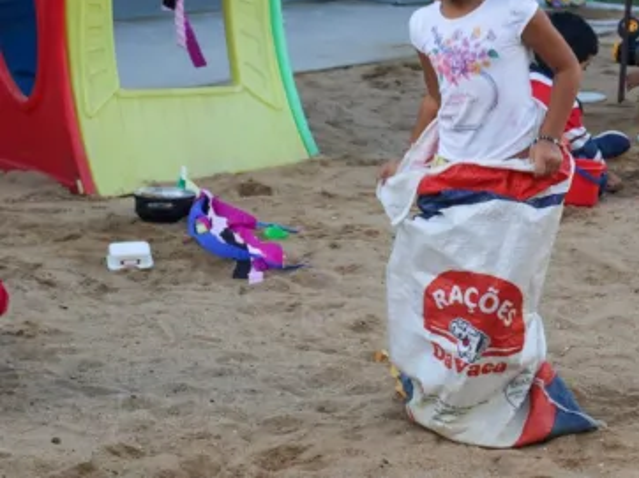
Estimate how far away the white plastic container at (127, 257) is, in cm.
1004.5
